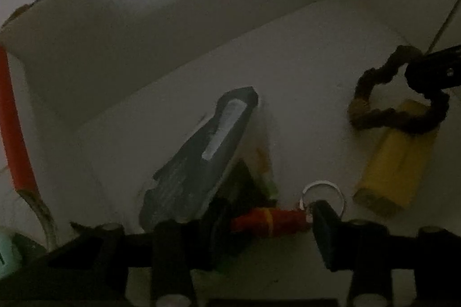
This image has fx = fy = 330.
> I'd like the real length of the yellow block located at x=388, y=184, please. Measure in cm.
around 4.9 centimetres
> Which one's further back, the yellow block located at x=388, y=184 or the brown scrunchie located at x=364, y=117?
Farther: the brown scrunchie
